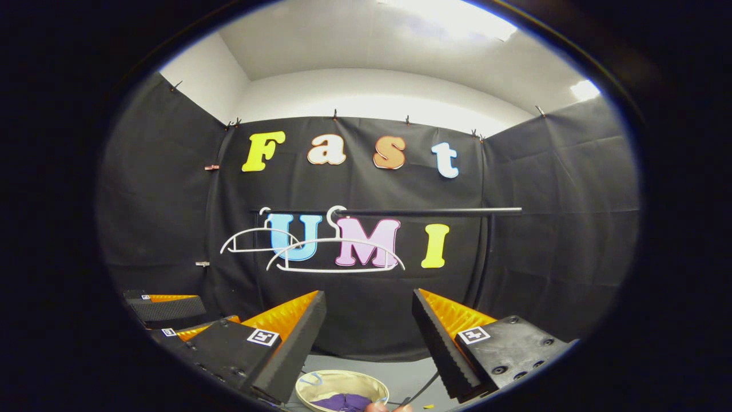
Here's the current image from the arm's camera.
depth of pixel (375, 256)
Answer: approximately 82.5 centimetres
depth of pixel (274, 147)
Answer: approximately 87.3 centimetres
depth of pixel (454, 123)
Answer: approximately 100.5 centimetres
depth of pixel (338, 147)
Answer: approximately 88.9 centimetres
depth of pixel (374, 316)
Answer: approximately 81.4 centimetres
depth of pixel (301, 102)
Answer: approximately 95.9 centimetres
